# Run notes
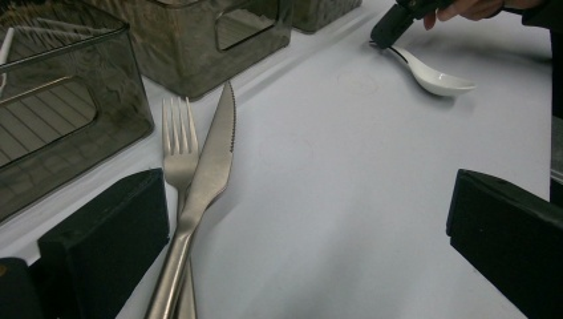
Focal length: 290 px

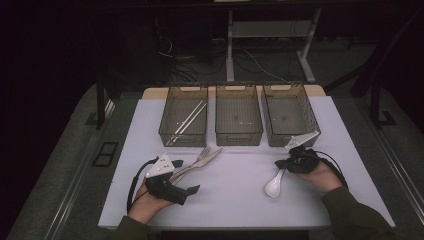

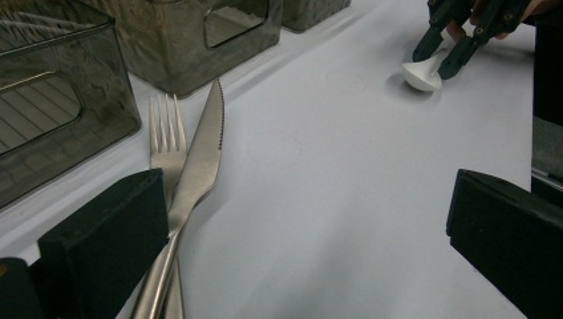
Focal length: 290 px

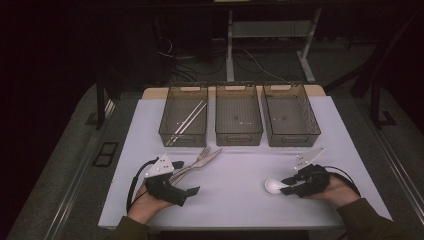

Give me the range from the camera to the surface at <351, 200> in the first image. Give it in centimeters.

Around 18.8 centimeters.

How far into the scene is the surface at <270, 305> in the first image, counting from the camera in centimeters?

It's roughly 14.1 centimeters from the lens.

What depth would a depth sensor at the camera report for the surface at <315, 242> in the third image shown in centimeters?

Estimated at 16.6 centimeters.

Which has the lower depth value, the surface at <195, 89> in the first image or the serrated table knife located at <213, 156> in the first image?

The serrated table knife located at <213, 156> in the first image is in front.

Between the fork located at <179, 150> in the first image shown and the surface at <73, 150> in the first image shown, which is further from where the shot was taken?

The fork located at <179, 150> in the first image shown, by depth.

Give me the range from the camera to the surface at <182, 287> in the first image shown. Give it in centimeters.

It's roughly 14.0 centimeters from the lens.

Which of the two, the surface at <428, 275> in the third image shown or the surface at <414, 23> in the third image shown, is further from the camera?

It would be the surface at <414, 23> in the third image shown.

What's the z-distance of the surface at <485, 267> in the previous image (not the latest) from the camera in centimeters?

Maybe 7.5 centimeters.

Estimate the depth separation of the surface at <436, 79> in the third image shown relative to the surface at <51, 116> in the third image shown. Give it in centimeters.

6.9 centimeters, approximately.

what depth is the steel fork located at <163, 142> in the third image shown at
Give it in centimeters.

I'd estimate 20.1 centimeters.

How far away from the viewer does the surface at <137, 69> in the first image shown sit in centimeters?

Somewhere near 17.7 centimeters.

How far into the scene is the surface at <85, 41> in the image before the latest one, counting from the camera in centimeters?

It's 14.9 centimeters away.

